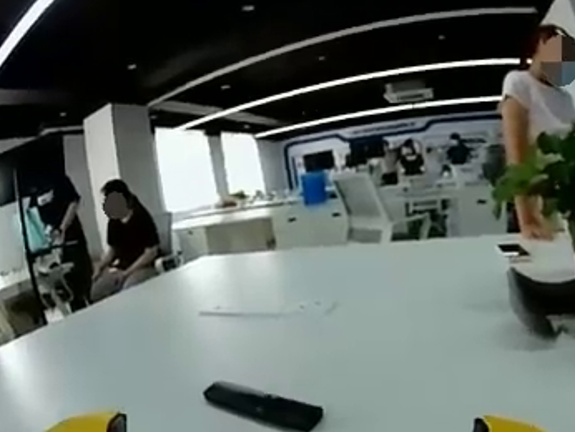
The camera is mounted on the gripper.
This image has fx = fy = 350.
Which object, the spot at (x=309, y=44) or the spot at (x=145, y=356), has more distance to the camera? The spot at (x=309, y=44)
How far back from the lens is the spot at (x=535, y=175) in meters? 0.46 m
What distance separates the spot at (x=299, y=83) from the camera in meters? 4.75 m
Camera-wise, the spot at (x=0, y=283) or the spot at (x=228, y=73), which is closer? The spot at (x=0, y=283)
